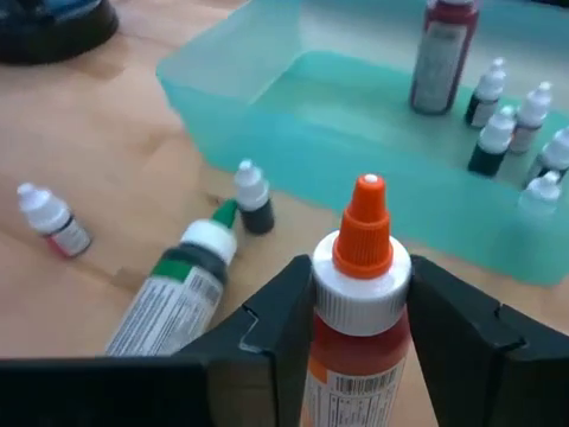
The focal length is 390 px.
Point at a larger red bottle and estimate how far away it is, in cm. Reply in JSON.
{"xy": [430, 104], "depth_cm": 28.9}
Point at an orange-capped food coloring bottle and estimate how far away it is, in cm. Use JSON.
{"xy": [359, 260], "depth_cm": 9.4}
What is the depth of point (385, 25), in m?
0.32
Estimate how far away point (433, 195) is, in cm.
18.5
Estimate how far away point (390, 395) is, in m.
0.12
